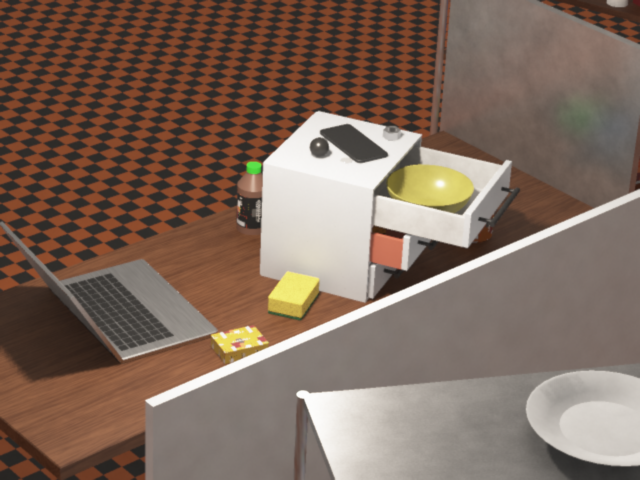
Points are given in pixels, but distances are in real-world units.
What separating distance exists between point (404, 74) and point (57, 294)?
2725mm

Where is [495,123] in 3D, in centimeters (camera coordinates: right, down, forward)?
(40.1, -26.6, 418.5)

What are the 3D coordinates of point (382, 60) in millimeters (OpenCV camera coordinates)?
(210, -603, 6159)

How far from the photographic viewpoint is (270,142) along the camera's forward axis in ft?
18.331

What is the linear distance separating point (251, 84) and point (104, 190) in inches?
33.96

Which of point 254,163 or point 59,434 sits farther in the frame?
point 254,163

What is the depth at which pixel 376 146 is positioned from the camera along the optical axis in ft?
11.984

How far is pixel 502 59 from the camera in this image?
161.63 inches

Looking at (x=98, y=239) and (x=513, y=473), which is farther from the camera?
(x=98, y=239)

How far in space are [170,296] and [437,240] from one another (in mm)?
537

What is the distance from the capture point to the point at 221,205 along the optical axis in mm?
5225

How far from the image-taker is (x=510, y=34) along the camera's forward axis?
4.062 meters

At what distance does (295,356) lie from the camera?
2.976m

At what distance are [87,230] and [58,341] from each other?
1623mm

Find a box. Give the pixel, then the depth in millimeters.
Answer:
(238,344), 3434 millimeters

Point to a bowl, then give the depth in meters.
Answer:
(430, 187), 3.665 meters

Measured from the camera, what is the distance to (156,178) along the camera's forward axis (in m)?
5.351

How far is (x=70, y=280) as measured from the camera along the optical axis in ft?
11.931

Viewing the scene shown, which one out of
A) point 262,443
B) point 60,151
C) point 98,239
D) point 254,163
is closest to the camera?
point 262,443
